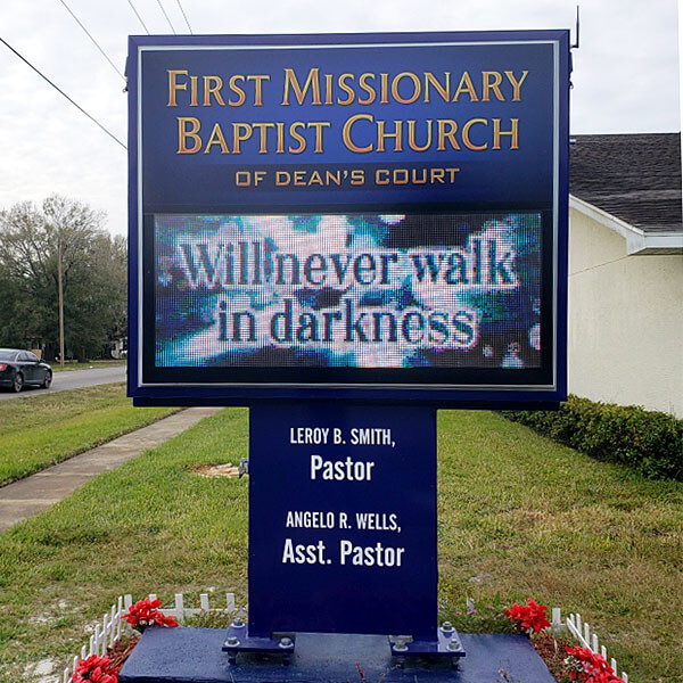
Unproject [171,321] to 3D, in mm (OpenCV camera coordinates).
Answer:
(-886, -104, 3803)

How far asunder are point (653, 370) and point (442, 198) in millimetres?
6292

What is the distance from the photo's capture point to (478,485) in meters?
7.90

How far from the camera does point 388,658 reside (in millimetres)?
3855

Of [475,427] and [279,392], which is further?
[475,427]

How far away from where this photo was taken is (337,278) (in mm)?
3654

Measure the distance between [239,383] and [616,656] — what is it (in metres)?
2.58

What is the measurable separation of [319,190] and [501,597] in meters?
2.98

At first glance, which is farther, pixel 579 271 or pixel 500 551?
pixel 579 271

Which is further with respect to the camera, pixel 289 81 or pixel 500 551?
pixel 500 551

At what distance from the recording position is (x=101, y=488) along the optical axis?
26.0ft

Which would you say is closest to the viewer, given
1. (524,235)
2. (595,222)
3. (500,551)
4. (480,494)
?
(524,235)

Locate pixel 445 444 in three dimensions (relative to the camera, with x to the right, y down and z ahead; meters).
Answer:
(1.52, 1.50, 10.63)

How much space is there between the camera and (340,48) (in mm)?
3758

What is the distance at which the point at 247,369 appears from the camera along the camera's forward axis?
12.3ft

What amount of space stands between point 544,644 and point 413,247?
239 cm

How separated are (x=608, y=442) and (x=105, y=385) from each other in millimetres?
19616

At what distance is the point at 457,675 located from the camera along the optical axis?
3682 mm

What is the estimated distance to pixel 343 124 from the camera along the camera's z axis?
148 inches

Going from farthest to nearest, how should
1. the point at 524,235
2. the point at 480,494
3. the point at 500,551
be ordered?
the point at 480,494, the point at 500,551, the point at 524,235

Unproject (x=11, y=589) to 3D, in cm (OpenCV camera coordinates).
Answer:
(-226, 170, 501)

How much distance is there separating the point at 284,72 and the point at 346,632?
2.97 metres

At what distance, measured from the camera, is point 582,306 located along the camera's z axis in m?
11.5
